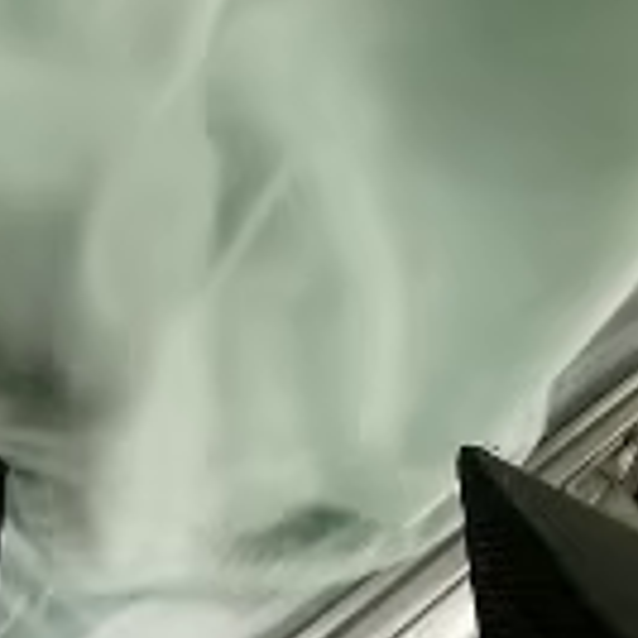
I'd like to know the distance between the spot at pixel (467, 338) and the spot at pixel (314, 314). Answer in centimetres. ~6.8 centimetres
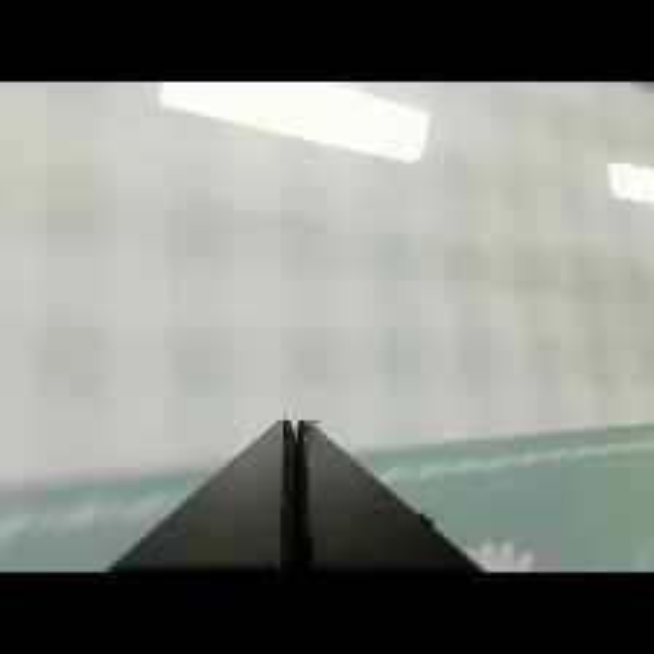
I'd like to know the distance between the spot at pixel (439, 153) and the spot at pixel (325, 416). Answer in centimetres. ~25.3 centimetres
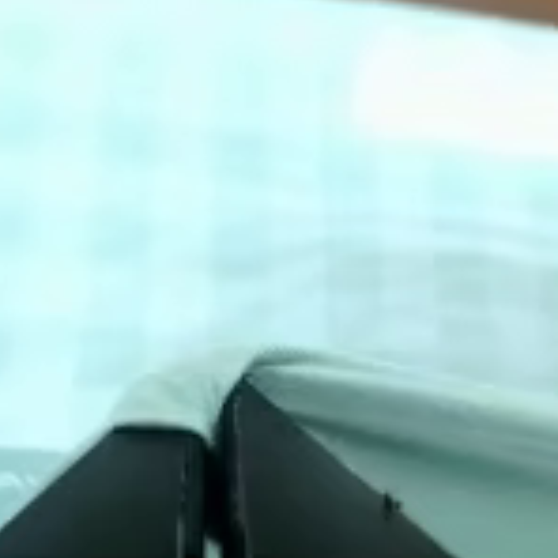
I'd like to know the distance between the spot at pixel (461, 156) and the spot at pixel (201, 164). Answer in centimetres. ~19.5 centimetres
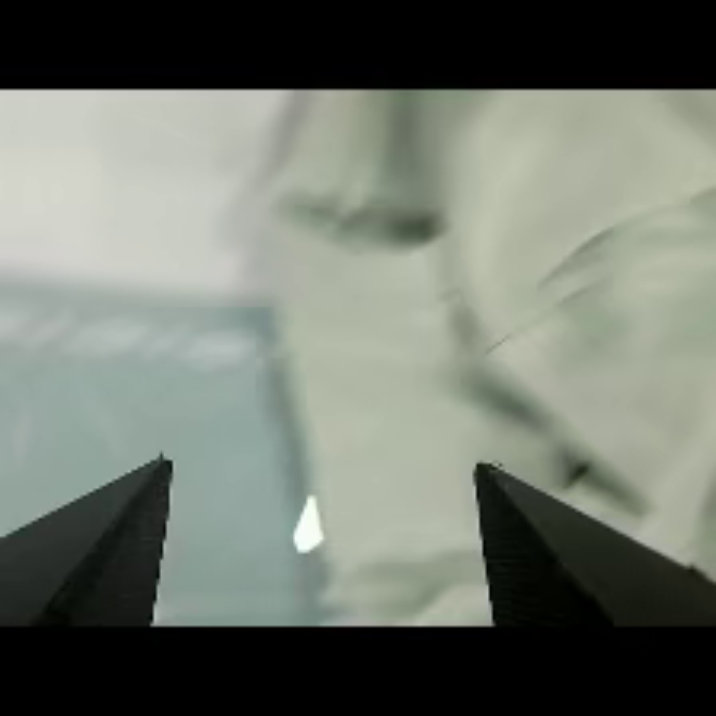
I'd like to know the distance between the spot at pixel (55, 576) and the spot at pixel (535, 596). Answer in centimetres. ~5.6 centimetres
